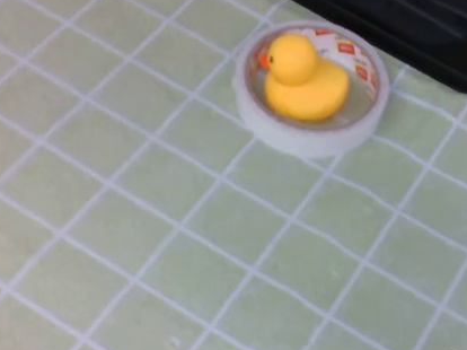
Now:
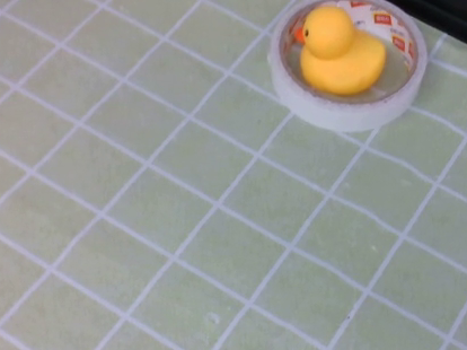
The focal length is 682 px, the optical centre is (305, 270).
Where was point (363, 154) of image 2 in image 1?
[326, 179]
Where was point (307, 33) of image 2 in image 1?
[272, 59]
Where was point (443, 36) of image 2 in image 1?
[405, 67]
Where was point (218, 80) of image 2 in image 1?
[182, 102]
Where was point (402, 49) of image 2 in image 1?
[364, 78]
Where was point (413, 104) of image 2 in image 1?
[375, 132]
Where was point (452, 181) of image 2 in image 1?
[413, 209]
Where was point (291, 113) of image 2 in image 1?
[255, 137]
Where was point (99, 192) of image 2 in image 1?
[59, 212]
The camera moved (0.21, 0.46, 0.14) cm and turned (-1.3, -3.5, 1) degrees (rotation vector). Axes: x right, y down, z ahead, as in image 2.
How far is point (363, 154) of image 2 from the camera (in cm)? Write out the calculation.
In image 1: (326, 179)
Lens distortion: small
Without the rotation = (326, 179) rotated by (1.3, 3.5, -1) degrees = (366, 162)
Parallax in y = 162 - 154 = 8 px, too small to triangulate
Depth by eye ≈ 38.8 cm
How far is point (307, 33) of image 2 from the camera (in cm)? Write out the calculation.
In image 1: (272, 59)
Lens distortion: small
Without the rotation = (272, 59) rotated by (1.3, 3.5, -1) degrees = (310, 42)
Parallax in y = 42 - 33 = 9 px, too small to triangulate
Depth by eye ≈ 38.9 cm
